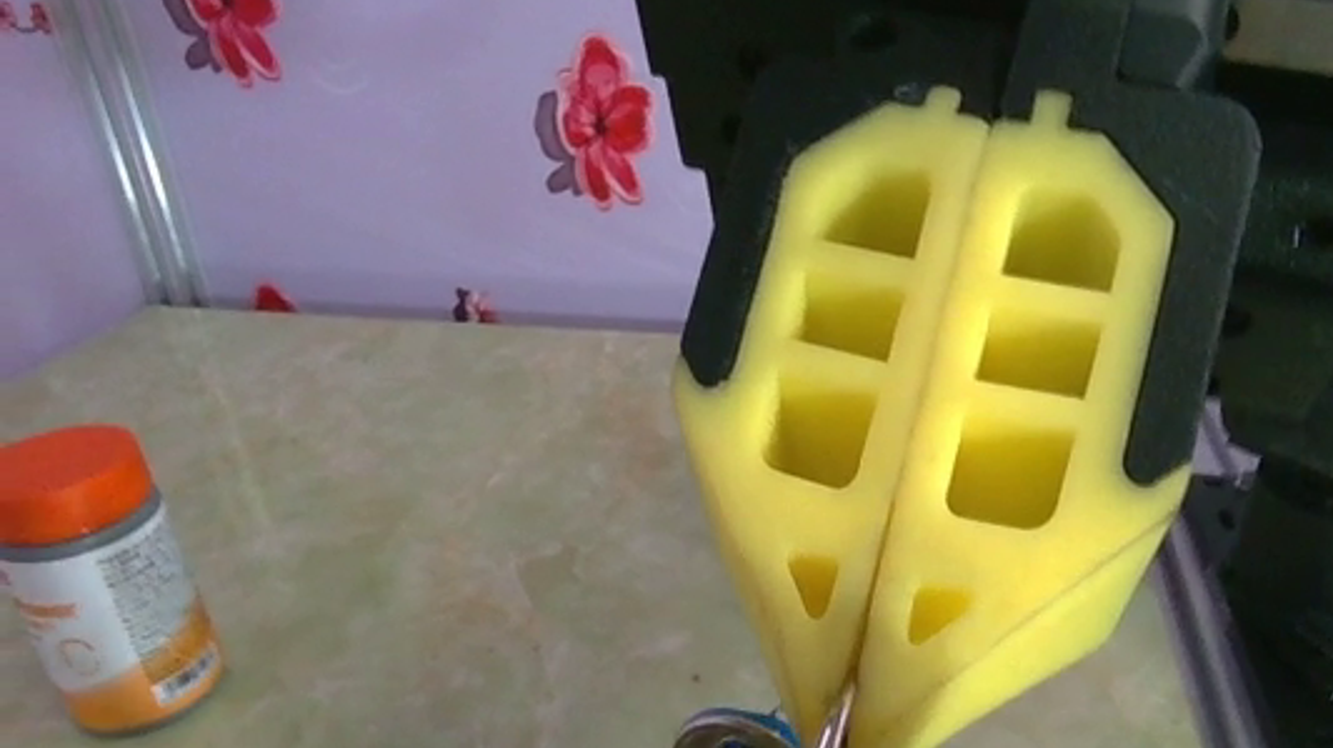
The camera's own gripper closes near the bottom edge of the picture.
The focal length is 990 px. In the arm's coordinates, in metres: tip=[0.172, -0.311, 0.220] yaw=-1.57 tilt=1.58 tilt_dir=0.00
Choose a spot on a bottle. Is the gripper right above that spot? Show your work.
Bottle: at (96, 581)
Going straight down, the gripper lands at: (811, 744)
Error right in the image ≈ -0.252 m
Error up in the image ≈ 0.199 m
Image right, in the arm's axes = (cos(yaw), sin(yaw)) = (cos(-1.57), sin(-1.57)) = (0.001, -1.000)
Image up, in the arm's axes = (-sin(yaw), cos(yaw)) = (1.000, 0.001)
Move = error right × image right + error up × image up = -0.252 × (0.001, -1.000) + 0.199 × (1.000, 0.001) = (0.199, 0.252) m
Goal = tip + move = (0.172, -0.311) + (0.199, 0.252) = (0.371, -0.059) m
Length of the move = √(0.199² + 0.252²) = 0.321 m
Lined up (within 0.02 m)? 0.321 ≥ 0.02, so no
